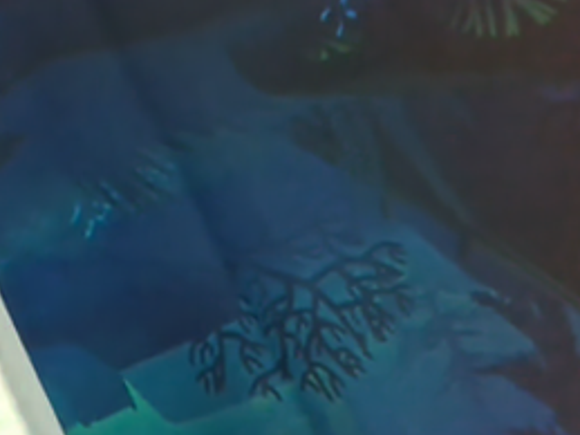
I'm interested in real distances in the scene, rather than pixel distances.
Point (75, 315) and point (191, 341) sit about 1.6 in from each other.
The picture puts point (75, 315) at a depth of 13.3 in.
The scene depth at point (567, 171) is 13.8 in.
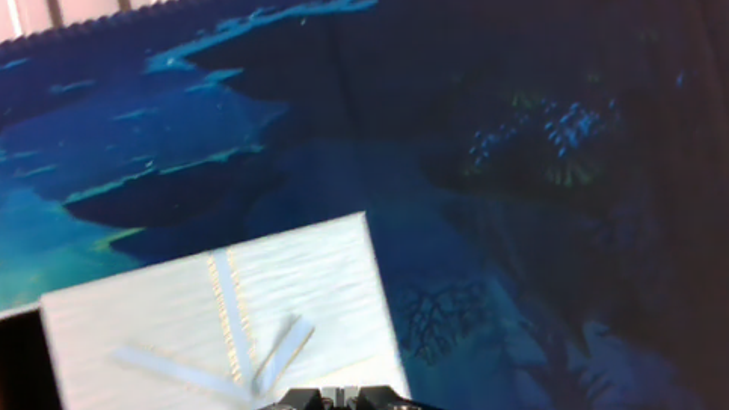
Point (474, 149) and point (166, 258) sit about 7.5 in from each other.
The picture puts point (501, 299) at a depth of 15.8 in.
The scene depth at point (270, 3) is 15.8 in.
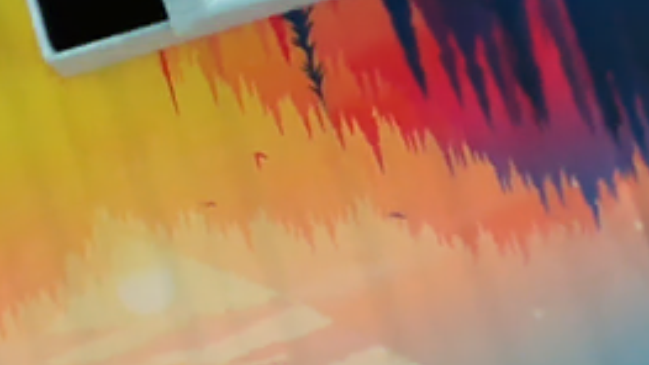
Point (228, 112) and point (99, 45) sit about 3.3 in from each other.
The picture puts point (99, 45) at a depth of 14.9 in.
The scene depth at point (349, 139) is 18.1 in.
